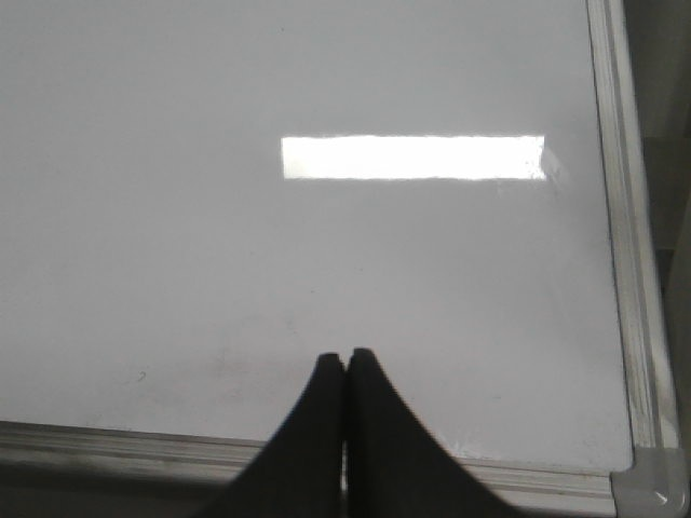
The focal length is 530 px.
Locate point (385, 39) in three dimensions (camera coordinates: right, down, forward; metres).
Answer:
(0.021, -0.120, 0.306)

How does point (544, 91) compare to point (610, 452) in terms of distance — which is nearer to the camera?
point (610, 452)

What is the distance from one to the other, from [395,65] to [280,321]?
15.7 cm

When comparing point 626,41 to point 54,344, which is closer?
point 54,344

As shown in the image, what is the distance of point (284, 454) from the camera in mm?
75

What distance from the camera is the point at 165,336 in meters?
0.26

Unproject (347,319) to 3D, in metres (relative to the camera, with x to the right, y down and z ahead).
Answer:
(-0.001, 0.035, 0.257)

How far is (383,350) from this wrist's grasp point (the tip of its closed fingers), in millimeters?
137

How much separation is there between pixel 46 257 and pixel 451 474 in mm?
269

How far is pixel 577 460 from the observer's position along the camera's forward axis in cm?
23.0

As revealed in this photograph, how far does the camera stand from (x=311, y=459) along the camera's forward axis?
7.4 centimetres

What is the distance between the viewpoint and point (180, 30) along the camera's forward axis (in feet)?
1.04

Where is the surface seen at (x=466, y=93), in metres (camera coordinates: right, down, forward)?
(0.064, -0.085, 0.292)

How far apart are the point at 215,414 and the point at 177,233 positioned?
0.309ft

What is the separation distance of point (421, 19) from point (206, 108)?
0.439ft

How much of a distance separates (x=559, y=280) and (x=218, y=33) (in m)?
0.23

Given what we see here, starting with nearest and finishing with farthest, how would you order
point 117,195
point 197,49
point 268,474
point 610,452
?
1. point 268,474
2. point 610,452
3. point 117,195
4. point 197,49

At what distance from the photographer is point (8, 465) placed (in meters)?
0.24

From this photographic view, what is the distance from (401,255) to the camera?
266mm

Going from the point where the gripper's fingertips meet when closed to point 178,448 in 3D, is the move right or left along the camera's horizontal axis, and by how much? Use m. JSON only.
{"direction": "left", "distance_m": 0.078}

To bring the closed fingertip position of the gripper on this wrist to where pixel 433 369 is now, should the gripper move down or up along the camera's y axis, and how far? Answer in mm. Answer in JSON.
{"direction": "down", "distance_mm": 25}

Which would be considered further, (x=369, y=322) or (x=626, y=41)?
(x=626, y=41)

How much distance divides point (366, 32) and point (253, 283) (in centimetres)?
16.0

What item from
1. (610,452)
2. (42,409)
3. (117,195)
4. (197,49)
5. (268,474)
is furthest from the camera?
(197,49)

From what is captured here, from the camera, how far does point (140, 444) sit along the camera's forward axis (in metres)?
0.24

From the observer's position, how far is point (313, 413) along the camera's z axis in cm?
8.6

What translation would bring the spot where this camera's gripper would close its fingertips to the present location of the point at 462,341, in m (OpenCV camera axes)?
(0.053, 0.013, 0.134)
